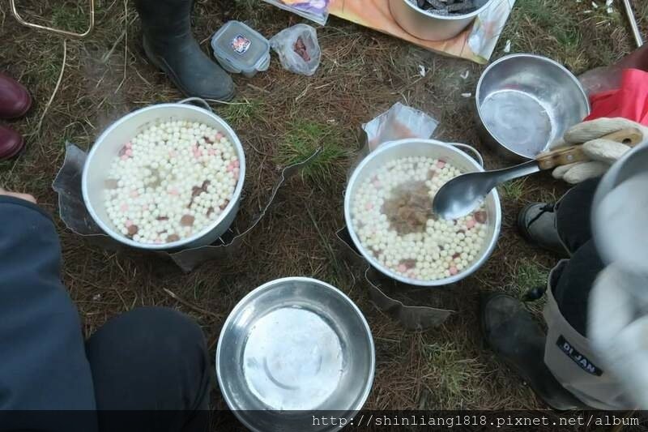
Let me know the depth of the plastic container with lid. (Unit: meters) 1.41
When you look at this picture and think about how far things are from the camera, which would you say is nearer, the surface at x=645, y=322 or the muddy rubber boot seen at x=522, y=348? surface at x=645, y=322
The metal bucket seen at x=125, y=135 is how far from the camera, in meters? 1.32
Find the depth of the surface at x=4, y=165. (Unit: meters) 1.35
